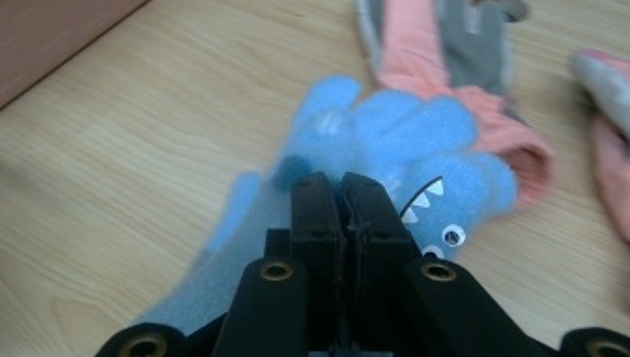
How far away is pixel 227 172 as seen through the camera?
0.26 metres

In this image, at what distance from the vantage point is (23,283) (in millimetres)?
210

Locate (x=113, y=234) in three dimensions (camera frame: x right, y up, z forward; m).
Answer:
(-0.118, -0.033, 0.229)

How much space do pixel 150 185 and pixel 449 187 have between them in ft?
0.66

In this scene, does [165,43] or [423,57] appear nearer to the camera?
[423,57]

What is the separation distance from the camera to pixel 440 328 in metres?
0.06

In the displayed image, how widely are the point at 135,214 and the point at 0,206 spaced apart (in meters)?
0.09

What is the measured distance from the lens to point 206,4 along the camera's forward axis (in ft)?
1.18

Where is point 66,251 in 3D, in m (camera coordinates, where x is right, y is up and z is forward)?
(-0.142, -0.042, 0.222)

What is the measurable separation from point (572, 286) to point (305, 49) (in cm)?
24.2

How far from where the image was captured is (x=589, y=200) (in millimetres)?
255

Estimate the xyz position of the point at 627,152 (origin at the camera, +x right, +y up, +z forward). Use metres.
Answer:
(0.176, 0.015, 0.239)

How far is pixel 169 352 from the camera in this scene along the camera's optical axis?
5.2 centimetres

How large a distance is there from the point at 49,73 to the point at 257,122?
17.1 centimetres

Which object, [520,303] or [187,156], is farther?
[187,156]

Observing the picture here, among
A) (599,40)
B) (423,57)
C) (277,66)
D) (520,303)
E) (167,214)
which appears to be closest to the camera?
(520,303)

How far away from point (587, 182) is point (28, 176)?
35.4 cm

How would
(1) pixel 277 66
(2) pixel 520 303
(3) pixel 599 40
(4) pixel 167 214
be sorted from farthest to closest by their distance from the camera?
(3) pixel 599 40
(1) pixel 277 66
(4) pixel 167 214
(2) pixel 520 303

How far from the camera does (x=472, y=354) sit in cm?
5.0

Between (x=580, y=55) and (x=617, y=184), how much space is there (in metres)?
0.09

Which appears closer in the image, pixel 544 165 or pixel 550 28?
pixel 544 165

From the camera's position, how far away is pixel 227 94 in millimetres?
297

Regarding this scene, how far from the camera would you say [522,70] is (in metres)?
0.32
